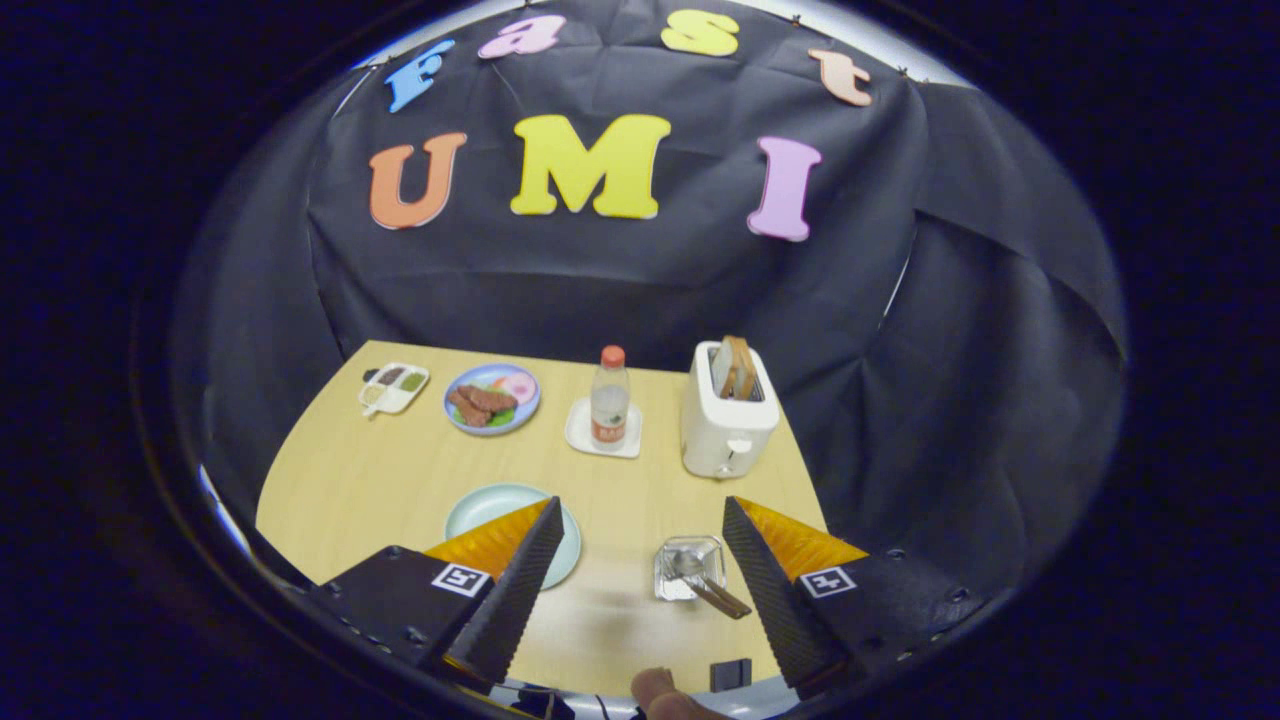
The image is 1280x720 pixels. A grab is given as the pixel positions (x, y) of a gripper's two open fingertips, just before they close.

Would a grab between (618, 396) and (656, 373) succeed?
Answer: No

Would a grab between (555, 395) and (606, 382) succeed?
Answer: No

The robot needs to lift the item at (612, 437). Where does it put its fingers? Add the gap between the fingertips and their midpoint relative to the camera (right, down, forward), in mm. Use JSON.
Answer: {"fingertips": [[591, 373], [632, 373]], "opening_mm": 56, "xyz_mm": [-50, 10, 436]}

